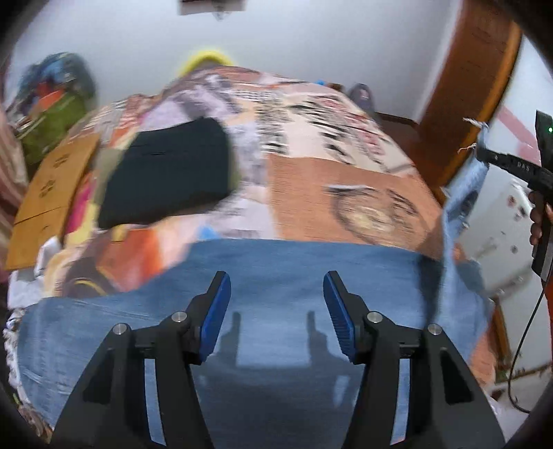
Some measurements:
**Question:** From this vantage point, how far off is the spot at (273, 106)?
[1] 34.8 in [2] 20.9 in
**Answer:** 2

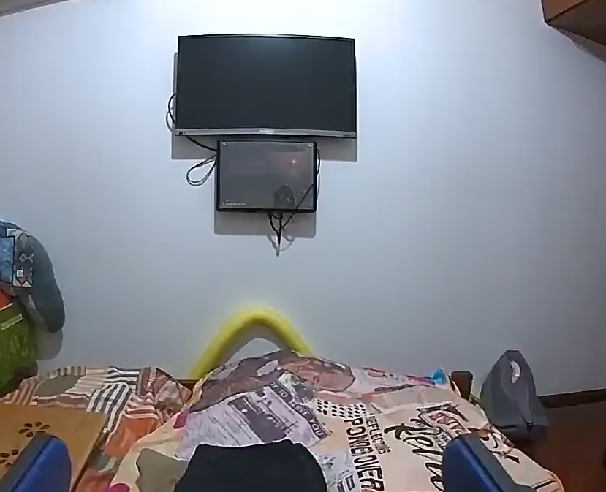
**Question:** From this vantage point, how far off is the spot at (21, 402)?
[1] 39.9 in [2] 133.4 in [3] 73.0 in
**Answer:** 1

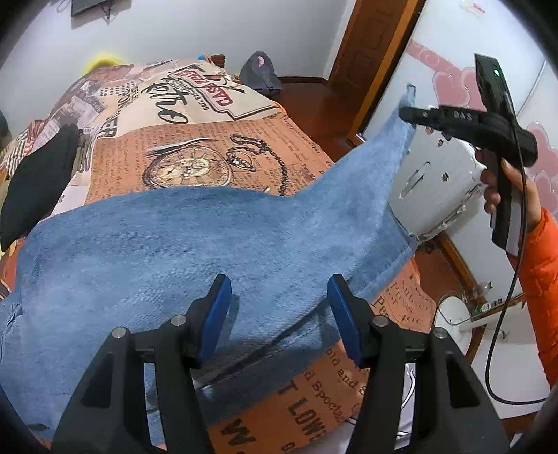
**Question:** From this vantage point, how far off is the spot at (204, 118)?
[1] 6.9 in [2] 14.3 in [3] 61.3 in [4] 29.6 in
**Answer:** 2

